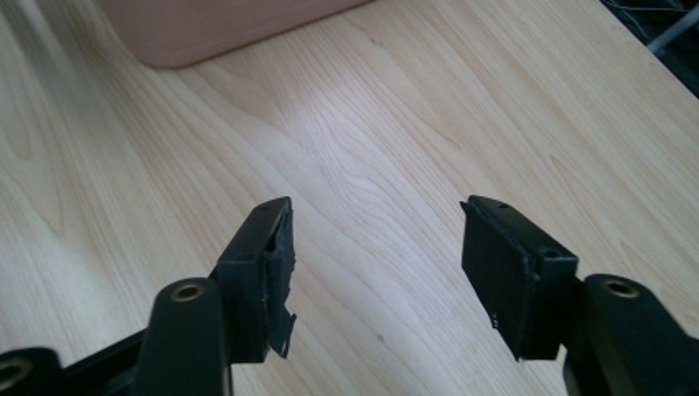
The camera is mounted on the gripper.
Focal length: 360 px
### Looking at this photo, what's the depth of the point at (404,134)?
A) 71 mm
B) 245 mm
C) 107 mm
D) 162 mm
B)

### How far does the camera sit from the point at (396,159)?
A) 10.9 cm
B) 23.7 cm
B)

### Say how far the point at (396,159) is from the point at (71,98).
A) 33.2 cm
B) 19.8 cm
B)

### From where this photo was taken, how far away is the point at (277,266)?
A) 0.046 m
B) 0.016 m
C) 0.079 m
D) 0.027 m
C)

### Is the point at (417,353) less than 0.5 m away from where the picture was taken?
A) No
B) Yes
B)

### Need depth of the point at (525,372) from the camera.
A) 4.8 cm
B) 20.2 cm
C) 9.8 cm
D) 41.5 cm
B)

